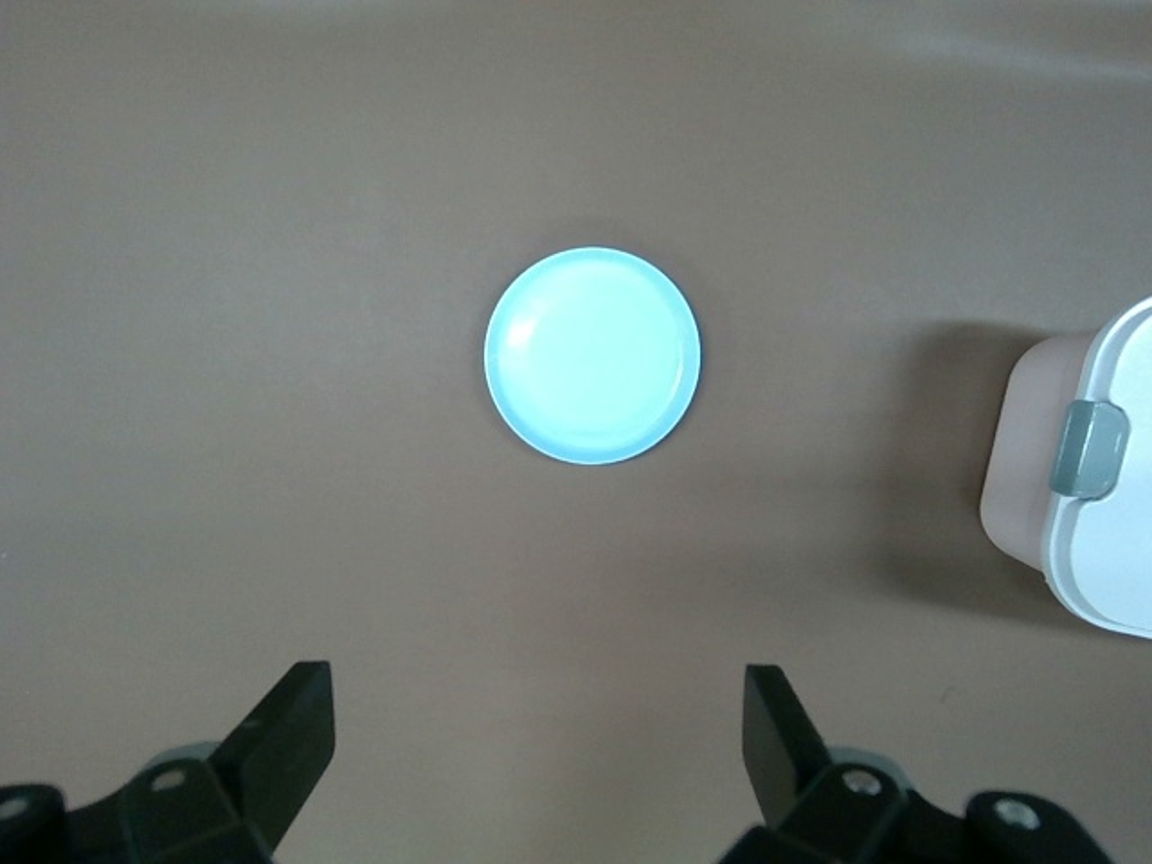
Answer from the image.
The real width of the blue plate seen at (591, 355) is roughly 19 centimetres.
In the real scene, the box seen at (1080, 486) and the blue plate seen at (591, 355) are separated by 38 centimetres, point to point.
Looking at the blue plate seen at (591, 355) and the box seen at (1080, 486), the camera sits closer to the box.
